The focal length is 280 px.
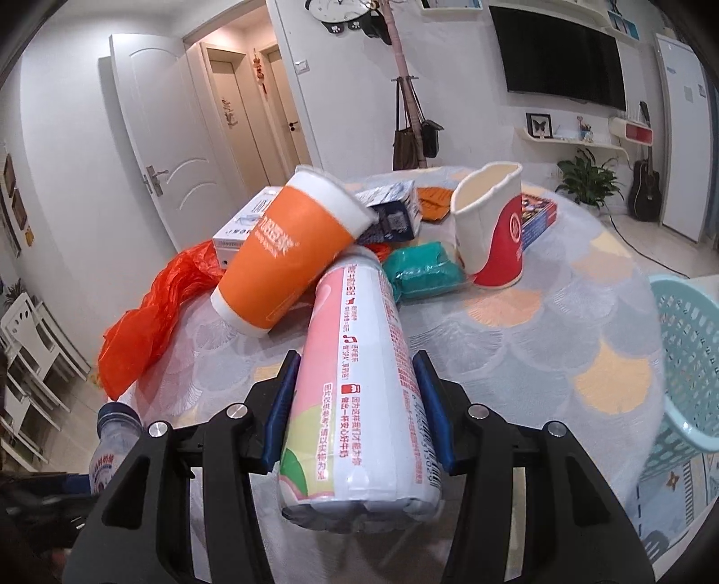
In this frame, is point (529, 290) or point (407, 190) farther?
point (407, 190)

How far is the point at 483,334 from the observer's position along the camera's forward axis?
5.99 inches

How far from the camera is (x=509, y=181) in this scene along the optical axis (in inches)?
5.20

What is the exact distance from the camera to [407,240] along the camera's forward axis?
22.5 centimetres

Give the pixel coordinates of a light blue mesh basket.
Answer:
(688, 359)

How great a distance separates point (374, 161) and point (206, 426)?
1.79 meters

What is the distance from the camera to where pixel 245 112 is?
2481mm

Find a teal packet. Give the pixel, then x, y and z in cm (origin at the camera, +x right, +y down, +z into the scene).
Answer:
[423,269], at (4.1, -1.5, 17.8)

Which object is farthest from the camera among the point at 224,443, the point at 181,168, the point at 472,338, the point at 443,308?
the point at 181,168

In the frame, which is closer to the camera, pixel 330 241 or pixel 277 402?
pixel 277 402

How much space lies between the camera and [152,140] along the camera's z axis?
3.633 feet

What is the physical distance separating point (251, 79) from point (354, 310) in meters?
3.44

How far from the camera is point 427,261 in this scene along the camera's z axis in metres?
0.18

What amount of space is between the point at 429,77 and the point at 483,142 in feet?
1.74

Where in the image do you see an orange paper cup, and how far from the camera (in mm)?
[287, 251], 154 mm

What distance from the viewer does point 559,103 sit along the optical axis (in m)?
1.12

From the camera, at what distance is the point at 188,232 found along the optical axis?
58.83 inches

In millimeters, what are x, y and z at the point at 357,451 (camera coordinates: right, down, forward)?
(-1, 41, 63)

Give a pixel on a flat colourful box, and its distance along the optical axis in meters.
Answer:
(536, 215), 0.201 meters

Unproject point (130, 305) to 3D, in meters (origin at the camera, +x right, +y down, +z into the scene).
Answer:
(-1.289, 0.076, 1.158)

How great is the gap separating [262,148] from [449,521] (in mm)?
3418
